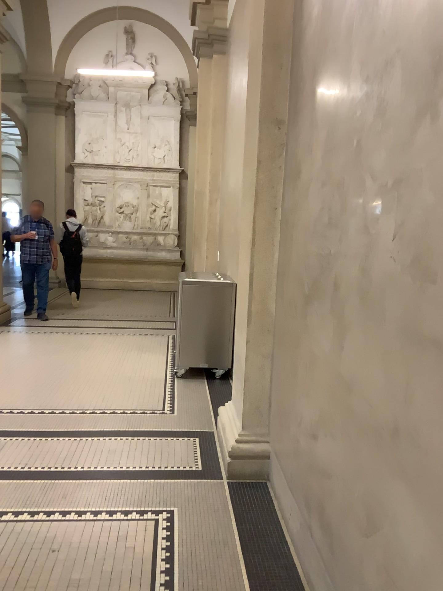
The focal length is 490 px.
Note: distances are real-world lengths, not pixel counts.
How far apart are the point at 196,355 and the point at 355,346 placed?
11.0 ft

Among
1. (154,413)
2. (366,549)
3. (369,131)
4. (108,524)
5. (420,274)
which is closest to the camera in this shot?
(420,274)

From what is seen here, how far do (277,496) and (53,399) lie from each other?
222cm

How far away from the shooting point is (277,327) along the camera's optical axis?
304cm

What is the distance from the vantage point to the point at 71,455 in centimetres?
324

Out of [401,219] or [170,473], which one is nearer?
[401,219]

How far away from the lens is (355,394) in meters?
1.69

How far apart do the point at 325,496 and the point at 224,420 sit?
152cm

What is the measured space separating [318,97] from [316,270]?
0.78 metres

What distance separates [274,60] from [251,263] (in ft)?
3.86

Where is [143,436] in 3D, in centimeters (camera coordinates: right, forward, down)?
(-58, 358, 104)

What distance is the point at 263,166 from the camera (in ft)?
9.49

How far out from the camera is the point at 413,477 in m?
1.27

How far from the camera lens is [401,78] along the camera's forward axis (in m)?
1.41

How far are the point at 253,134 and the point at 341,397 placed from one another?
5.65ft

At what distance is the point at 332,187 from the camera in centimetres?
201

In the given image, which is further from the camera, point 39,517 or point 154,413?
point 154,413

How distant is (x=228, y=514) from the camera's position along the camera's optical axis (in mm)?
2646

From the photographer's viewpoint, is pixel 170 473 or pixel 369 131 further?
pixel 170 473

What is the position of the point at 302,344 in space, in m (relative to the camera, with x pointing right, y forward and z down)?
(0.39, 2.38, 0.24)

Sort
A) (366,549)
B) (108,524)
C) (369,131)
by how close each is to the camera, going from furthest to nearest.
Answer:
(108,524) > (369,131) > (366,549)

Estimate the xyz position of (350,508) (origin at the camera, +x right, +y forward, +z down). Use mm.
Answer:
(440, 1687, 733)

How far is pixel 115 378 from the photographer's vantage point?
4.70 meters
